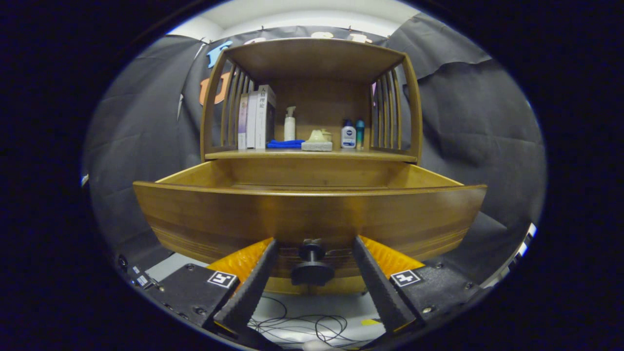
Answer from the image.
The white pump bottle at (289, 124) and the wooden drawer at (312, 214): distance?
Roughly 0.546 metres
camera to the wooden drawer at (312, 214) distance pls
Roughly 0.135 metres
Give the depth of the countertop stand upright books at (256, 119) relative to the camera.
Roughly 0.476 metres
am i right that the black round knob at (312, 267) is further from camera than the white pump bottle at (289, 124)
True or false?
False
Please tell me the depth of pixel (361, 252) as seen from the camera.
Roughly 0.115 metres
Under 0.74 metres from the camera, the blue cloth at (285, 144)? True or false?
True
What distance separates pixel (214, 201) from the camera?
Roughly 0.127 metres
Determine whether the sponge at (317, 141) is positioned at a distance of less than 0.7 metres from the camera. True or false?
True
